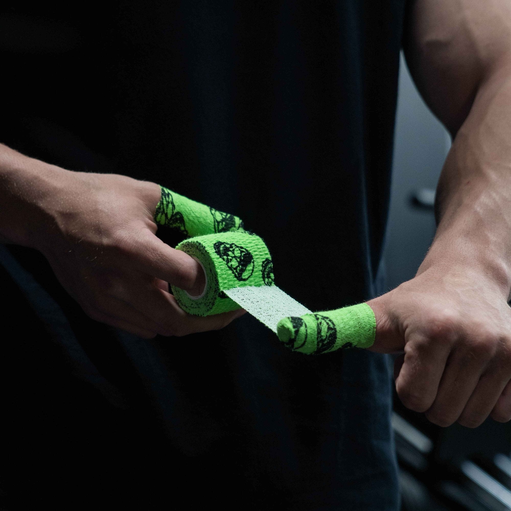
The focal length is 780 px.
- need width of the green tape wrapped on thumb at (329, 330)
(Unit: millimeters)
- 25 millimeters.
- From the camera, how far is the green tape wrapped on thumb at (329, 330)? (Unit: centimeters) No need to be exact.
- 48 centimeters.
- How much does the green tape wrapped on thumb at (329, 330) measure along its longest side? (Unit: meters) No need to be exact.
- 0.06 meters.
